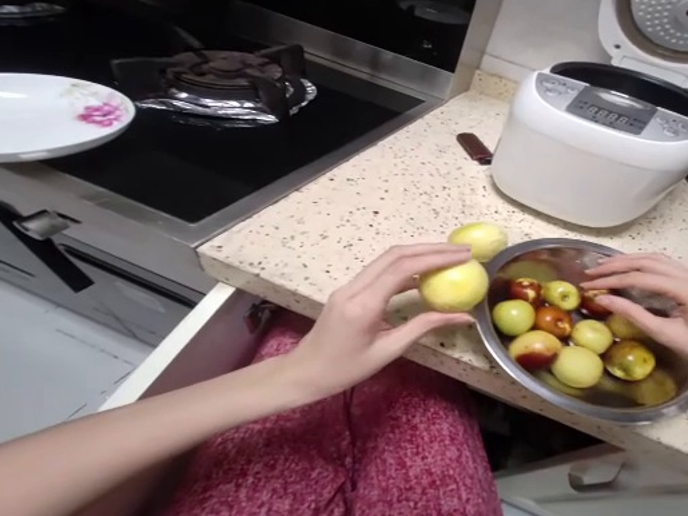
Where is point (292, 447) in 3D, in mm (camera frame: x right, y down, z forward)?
(-42, 249, 485)

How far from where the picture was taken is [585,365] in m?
0.297

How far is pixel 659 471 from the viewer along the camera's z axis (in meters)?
0.391

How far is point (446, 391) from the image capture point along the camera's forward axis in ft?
1.671

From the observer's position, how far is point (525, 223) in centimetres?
45.0

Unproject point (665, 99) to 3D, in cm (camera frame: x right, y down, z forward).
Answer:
(38.3, -25.7, 40.3)

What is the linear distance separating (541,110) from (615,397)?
0.335 m

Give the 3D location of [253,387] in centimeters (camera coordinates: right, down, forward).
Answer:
(-5.0, 10.5, 30.5)

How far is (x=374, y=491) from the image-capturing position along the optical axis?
18.97 inches

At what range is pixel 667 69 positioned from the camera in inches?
16.96

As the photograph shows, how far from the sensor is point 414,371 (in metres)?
0.522

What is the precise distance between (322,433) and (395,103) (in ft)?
2.129

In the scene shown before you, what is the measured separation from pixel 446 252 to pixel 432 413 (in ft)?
1.051

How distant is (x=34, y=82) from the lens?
0.559 meters

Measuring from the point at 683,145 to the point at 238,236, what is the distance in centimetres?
42.3

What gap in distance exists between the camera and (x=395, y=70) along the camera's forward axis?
765 mm
